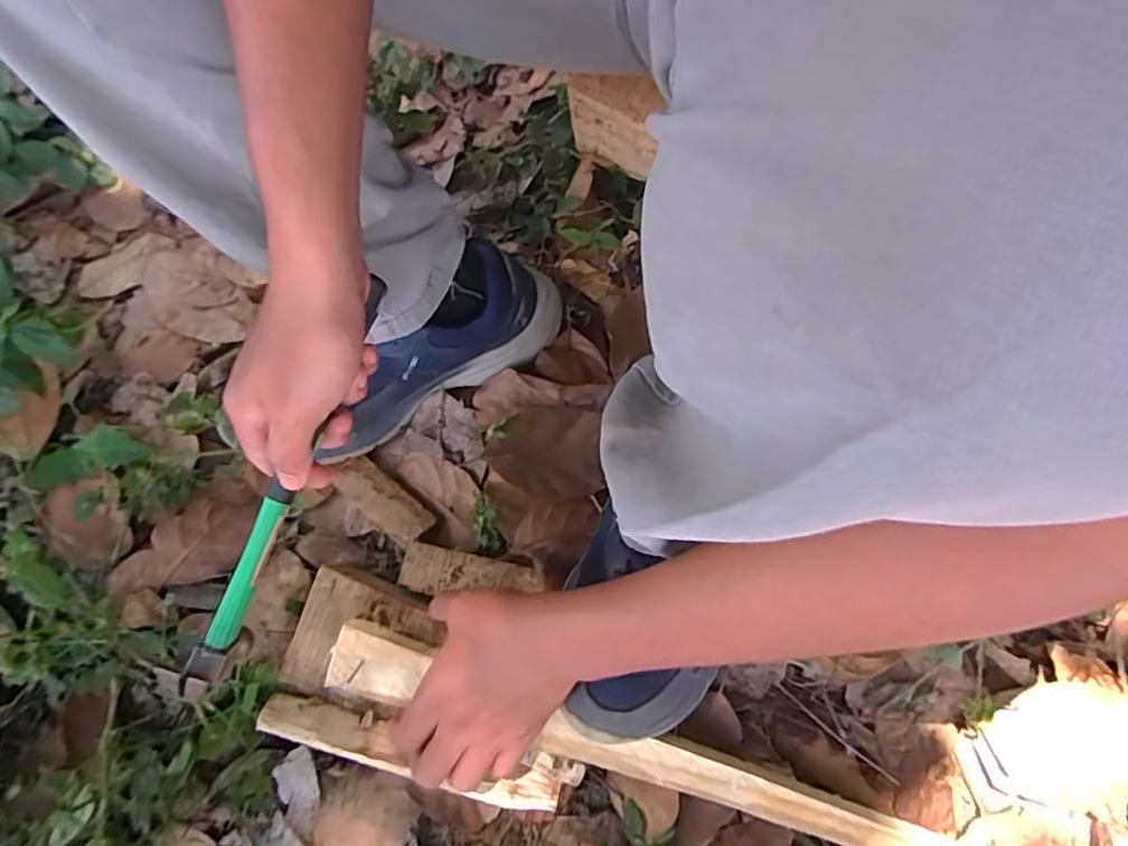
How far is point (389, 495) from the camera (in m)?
0.504
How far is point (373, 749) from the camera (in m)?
0.420
